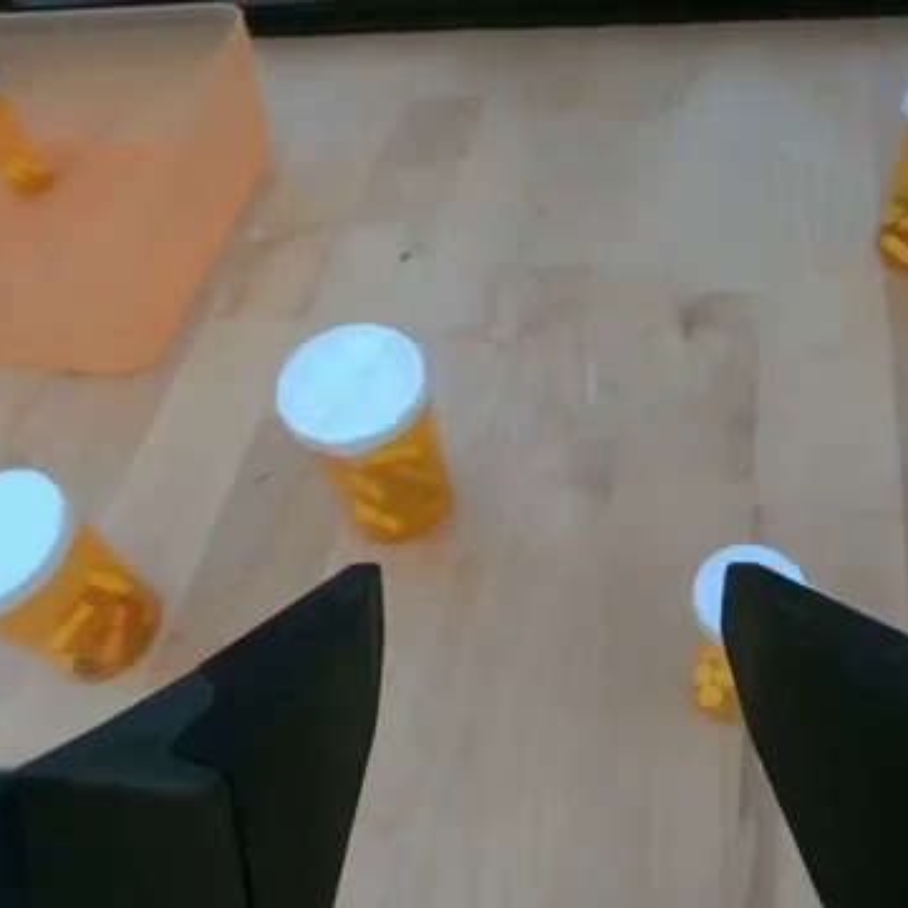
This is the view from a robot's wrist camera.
(1) If the medicine bottle seen at column 13, row 568 slid a bit rightward in the camera's view, would the room between it and the gripper become larger or smaller?
Solution: smaller
(2) If the medicine bottle seen at column 13, row 568 were pushed to the left in the image, would it end up nearer the photo's centre?
Solution: no
